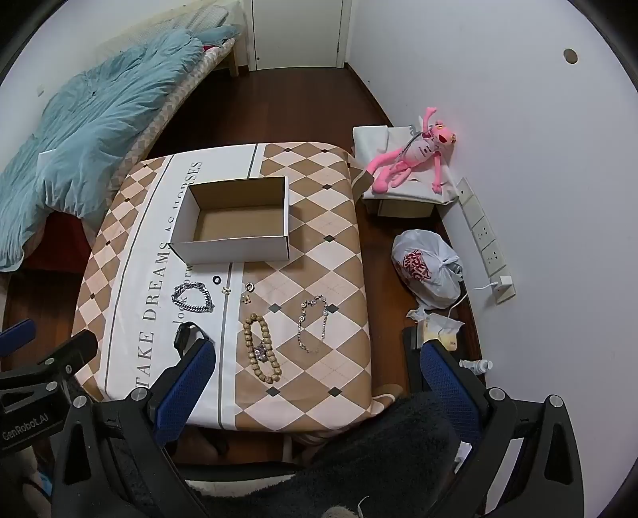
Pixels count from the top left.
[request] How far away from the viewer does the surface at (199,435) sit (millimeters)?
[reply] Looks like 566 millimeters.
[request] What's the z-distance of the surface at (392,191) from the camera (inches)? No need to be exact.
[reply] I'd estimate 31 inches.
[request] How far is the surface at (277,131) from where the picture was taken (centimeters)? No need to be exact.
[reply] Maybe 124 centimeters.
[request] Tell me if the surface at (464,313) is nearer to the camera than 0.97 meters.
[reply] Yes.
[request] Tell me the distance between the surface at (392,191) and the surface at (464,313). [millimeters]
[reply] Straight line: 507 millimeters.
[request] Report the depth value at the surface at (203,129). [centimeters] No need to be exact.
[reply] Approximately 125 centimeters.
